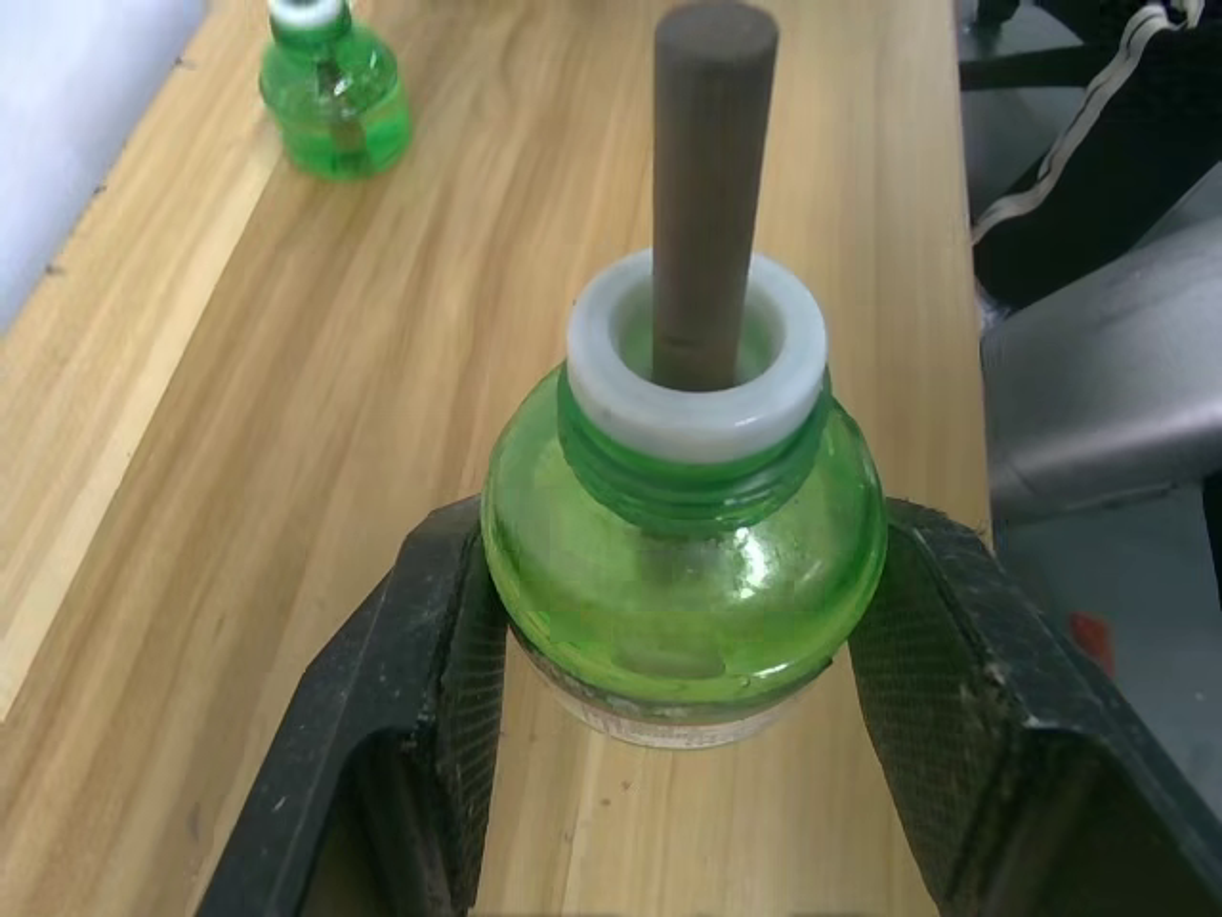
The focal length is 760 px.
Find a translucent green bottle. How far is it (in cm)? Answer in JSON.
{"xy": [684, 543], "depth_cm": 6.6}
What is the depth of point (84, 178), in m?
0.25
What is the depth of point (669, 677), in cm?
6.8
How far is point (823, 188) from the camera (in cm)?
25.3
